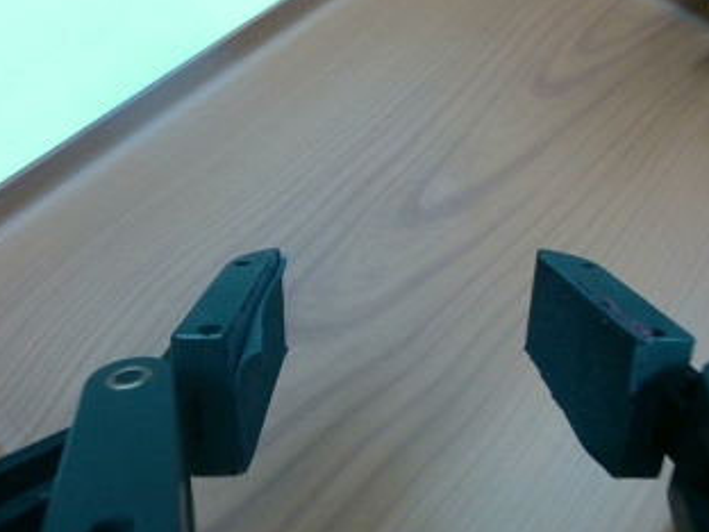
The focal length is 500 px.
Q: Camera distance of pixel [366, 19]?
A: That's 25 centimetres.
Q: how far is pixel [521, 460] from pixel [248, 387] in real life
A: 13 centimetres
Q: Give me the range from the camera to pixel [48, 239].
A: Somewhere near 20 centimetres.
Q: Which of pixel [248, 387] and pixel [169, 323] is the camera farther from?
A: Pixel [169, 323] sits farther back.
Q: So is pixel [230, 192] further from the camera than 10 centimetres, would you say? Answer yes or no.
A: yes
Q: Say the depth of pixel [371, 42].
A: It's 25 centimetres away.
